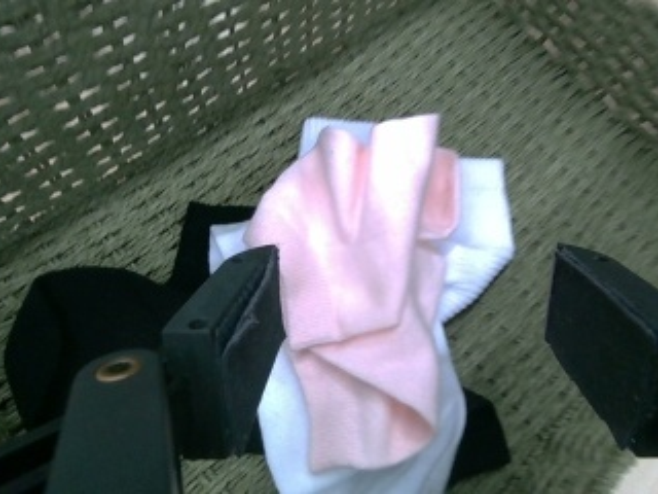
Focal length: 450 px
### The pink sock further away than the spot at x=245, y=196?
no

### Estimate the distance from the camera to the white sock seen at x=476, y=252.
around 0.218 metres

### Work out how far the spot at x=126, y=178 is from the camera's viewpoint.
around 0.253 metres

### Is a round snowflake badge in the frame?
no

